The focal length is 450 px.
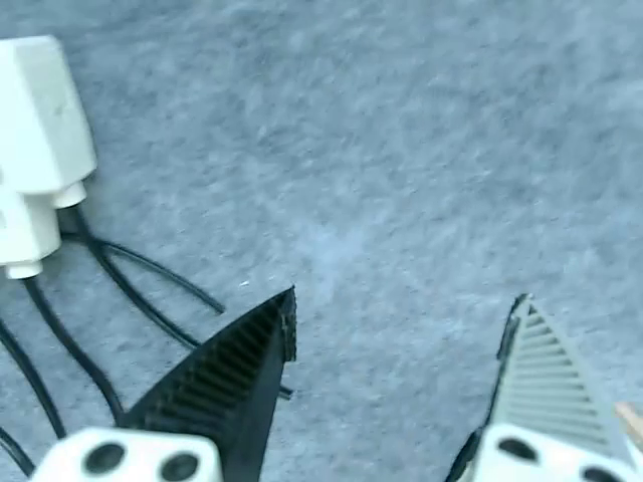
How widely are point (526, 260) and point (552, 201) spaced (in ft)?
0.087

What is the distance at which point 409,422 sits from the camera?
227 millimetres

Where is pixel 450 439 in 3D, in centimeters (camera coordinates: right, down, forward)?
(6.5, 10.1, 23.1)

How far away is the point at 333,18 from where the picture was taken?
0.152 m

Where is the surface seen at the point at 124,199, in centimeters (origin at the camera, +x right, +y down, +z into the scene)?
(-7.8, -1.7, 18.1)

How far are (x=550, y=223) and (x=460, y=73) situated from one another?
0.231ft

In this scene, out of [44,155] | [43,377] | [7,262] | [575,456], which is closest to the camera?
[575,456]

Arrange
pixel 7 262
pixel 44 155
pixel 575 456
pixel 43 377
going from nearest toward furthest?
1. pixel 575 456
2. pixel 44 155
3. pixel 7 262
4. pixel 43 377

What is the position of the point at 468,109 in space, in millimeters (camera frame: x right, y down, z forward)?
(53, -47, 164)

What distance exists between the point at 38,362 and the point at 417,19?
22.1cm

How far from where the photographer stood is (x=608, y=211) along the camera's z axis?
179 millimetres

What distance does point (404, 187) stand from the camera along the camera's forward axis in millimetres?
176

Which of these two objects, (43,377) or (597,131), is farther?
(43,377)

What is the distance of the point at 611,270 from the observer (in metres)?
0.190

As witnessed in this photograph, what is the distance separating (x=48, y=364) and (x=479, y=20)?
23.4cm

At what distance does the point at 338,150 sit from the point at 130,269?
10.2cm

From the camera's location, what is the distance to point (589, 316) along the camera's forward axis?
0.200 meters

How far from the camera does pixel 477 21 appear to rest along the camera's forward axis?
152 millimetres

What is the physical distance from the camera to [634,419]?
0.224m

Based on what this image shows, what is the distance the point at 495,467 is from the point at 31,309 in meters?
0.206

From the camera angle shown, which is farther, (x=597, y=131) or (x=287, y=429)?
(x=287, y=429)

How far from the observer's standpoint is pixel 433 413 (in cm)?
22.4
